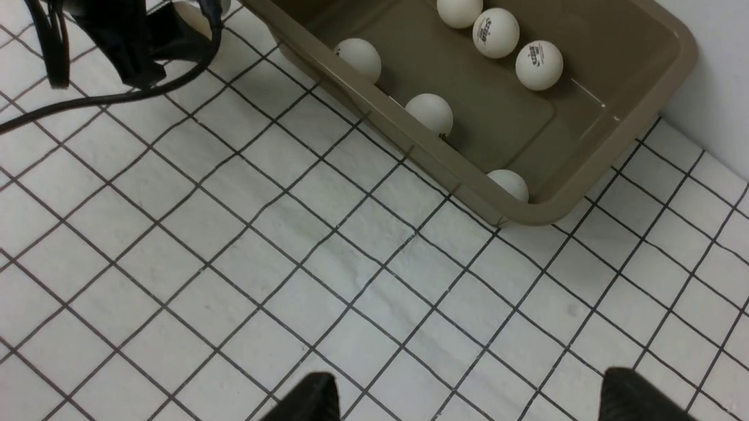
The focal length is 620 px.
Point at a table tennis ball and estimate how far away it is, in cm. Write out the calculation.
Pixel: (496, 26)
Edge pixels: (472, 33), (519, 33)
Size in the image = 519 − 472 = 47 px
True size ≈ 4.0 cm
Distance = focal length × true size / size in the image = 620 × 4.0 / 47 = 52.8 cm
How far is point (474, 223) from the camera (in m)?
0.495
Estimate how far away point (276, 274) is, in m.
0.451
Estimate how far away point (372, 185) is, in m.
0.492
